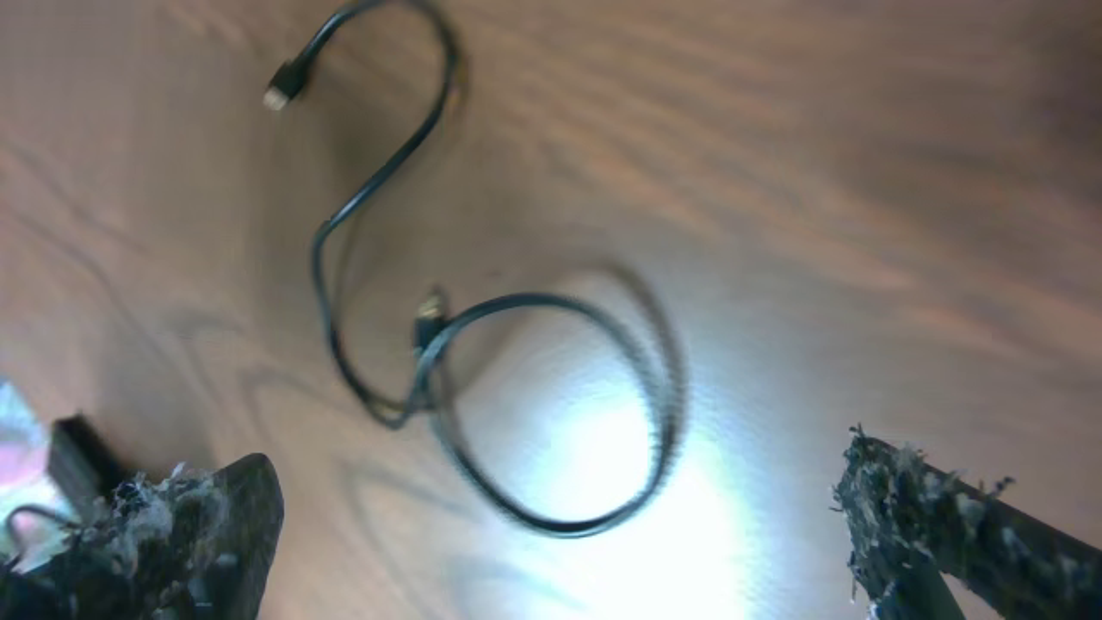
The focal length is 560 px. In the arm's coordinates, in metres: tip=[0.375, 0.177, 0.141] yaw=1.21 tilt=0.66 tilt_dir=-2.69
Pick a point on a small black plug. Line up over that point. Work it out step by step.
Small black plug: at (288, 80)
Where the gripper would land: (731, 397)
Offset right in the image: about -0.262 m
Offset up in the image: about 0.177 m
Image right, in the arm's axes = (cos(yaw), sin(yaw)) = (cos(1.21), sin(1.21)) = (0.353, 0.936)
Image up, in the arm's axes = (-sin(yaw), cos(yaw)) = (-0.936, 0.353)
Move = offset right * image right + offset up * image up = -0.262 * (0.353, 0.936) + 0.177 * (-0.936, 0.353) = (-0.258, -0.183) m
Goal = tip + move = (0.375, 0.177) + (-0.258, -0.183) = (0.117, -0.006) m
Distance to move = sqrt((-0.258)^2 + (-0.183)^2) = 0.316 m
Lined up to begin with (within 0.02 m)? 0.316 >= 0.02, so no
